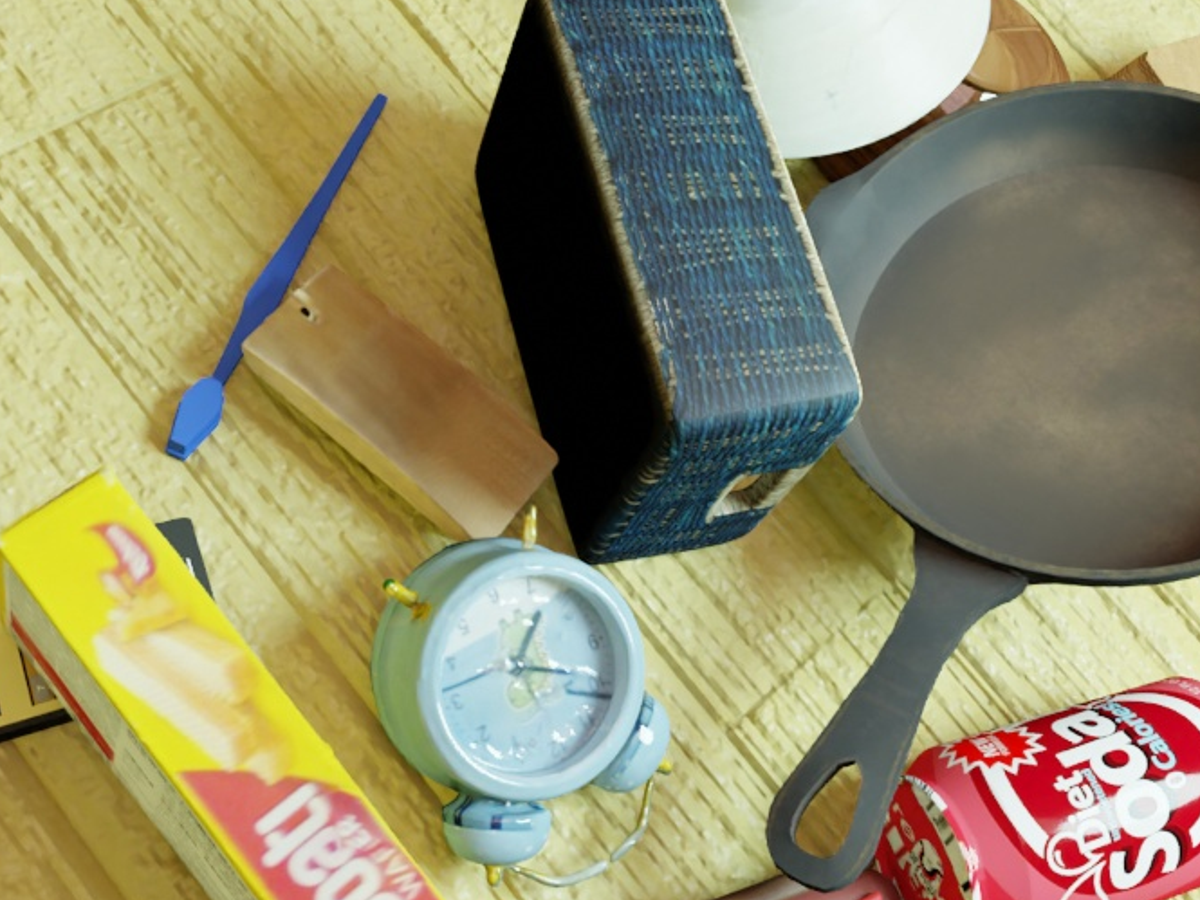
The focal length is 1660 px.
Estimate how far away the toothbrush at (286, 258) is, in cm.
65.3
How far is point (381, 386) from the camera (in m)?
0.602
